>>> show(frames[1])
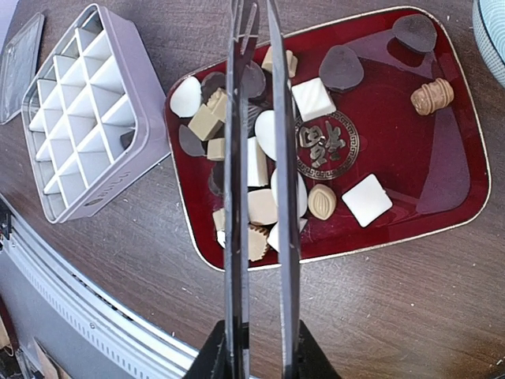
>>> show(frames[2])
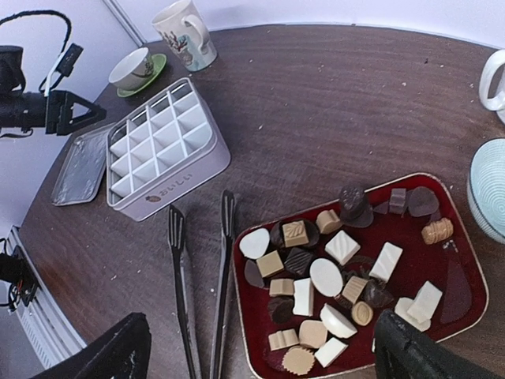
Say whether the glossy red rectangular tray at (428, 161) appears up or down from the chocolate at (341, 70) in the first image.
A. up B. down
B. down
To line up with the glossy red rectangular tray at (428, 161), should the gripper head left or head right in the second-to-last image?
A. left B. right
B. right
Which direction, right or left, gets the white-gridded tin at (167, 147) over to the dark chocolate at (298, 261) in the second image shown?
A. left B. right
B. right
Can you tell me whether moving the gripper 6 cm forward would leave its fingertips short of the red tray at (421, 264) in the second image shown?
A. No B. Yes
B. Yes
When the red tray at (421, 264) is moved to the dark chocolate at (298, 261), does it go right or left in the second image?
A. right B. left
B. left
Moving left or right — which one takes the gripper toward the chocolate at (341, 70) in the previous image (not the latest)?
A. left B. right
B. right
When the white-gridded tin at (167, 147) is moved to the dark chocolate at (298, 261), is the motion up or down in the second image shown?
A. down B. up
A. down
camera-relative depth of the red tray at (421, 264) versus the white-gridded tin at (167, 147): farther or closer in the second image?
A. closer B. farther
A. closer
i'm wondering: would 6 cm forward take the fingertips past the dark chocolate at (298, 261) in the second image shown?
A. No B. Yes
A. No
